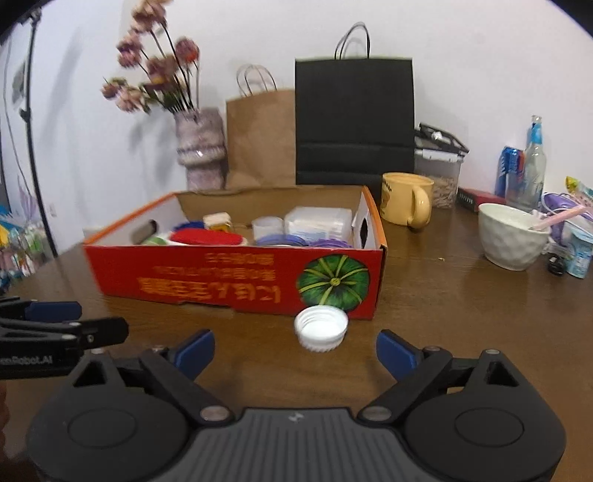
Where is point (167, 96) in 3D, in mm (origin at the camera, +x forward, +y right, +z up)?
(548, -335, 439)

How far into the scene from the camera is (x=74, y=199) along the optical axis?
1022mm

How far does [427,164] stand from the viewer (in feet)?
1.621

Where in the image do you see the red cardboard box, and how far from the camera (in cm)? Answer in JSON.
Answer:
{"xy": [237, 276], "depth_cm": 23.0}

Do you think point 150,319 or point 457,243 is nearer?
point 150,319

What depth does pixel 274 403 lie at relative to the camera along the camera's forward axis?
6.58 inches

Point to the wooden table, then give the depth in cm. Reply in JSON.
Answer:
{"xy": [445, 315], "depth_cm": 23.4}

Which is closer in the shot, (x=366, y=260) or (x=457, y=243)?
(x=366, y=260)

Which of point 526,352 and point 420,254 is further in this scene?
point 420,254

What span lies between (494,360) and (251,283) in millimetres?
193

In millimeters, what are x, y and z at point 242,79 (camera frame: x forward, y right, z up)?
(597, -147, 500)

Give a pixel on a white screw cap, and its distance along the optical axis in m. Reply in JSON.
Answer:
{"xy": [321, 328], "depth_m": 0.207}

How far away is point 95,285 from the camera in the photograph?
0.308m

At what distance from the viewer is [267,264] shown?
22.0 centimetres

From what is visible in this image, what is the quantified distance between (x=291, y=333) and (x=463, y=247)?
0.297 metres

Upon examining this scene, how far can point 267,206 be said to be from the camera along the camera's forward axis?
0.427 m

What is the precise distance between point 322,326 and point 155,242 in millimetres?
274

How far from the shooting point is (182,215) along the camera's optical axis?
450mm

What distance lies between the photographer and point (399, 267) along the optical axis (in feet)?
1.044

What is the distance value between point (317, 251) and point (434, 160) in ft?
1.422
